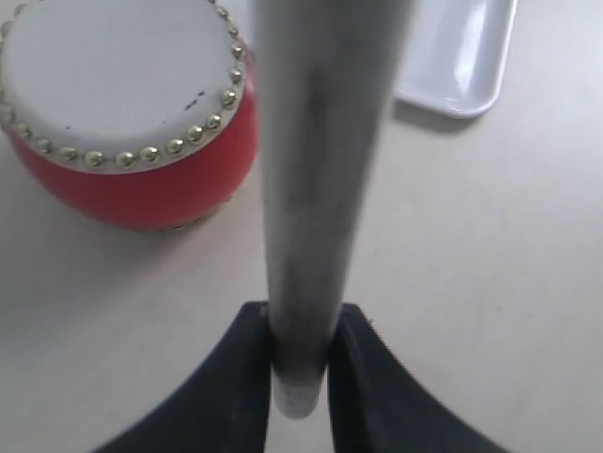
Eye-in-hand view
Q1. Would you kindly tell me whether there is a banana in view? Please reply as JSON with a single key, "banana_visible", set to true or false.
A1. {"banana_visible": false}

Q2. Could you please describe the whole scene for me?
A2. A blurry grey stick-like object extends down from the top of the view to between the dark gripper fingers at the bottom. Behind it, on a pale surface, there is a red drum with a white top and a ring of metallic studs at the upper left. Part of a white tray is visible at the top right.

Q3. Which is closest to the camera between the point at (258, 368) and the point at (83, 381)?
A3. the point at (258, 368)

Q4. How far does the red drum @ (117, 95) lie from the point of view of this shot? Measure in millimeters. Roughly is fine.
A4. roughly 236 millimeters

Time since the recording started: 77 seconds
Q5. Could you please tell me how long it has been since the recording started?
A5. It has been 77 seconds since the recording started.

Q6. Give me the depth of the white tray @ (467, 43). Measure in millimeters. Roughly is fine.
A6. roughly 400 millimeters

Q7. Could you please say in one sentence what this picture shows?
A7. The picture shows a close-up robot gripper view of a grey stick-like object, with a studded red drum and a white tray on a pale surface behind it.

